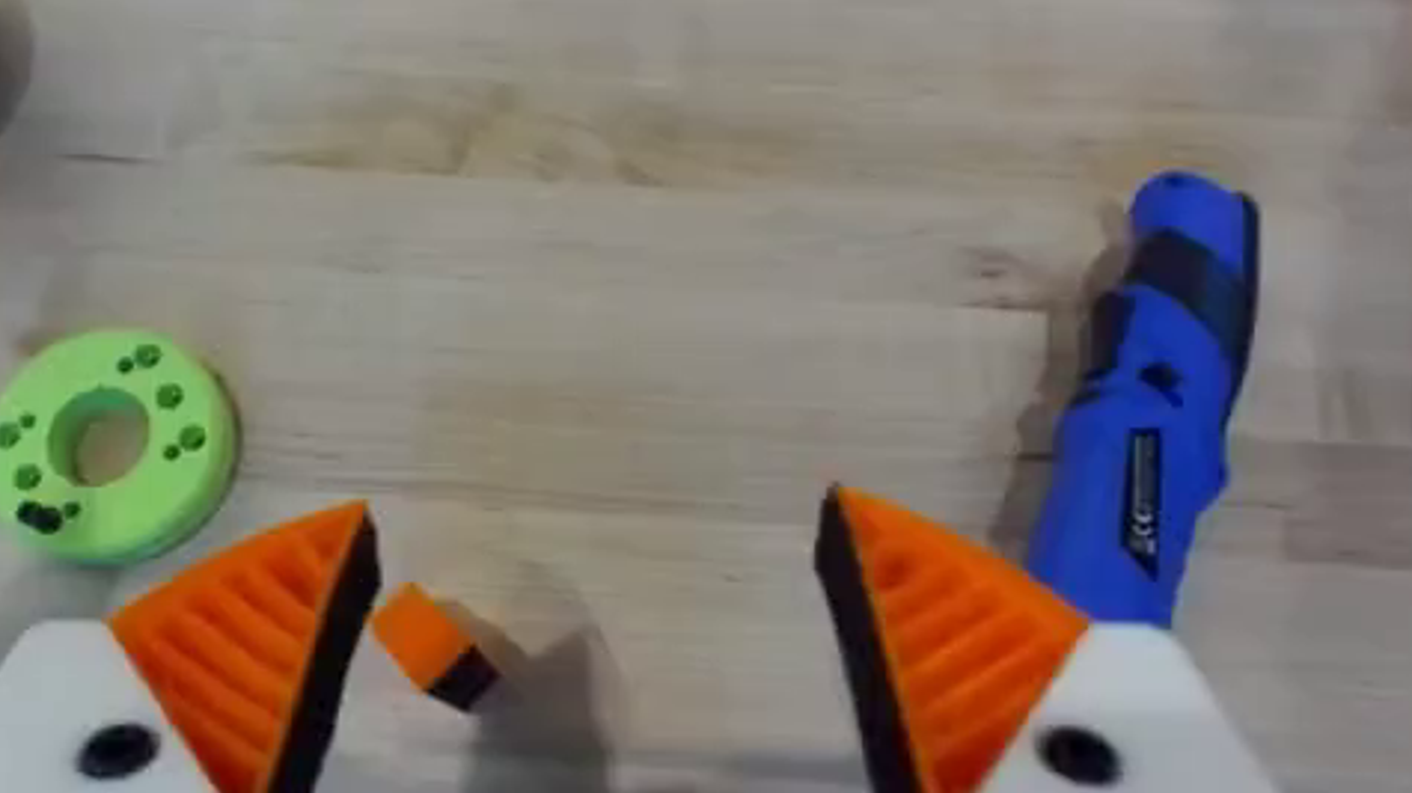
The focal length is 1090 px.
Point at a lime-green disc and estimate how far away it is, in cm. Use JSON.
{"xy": [108, 372], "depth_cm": 40.5}
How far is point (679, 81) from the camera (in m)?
0.456
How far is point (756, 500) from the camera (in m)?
0.403
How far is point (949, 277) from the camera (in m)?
0.426
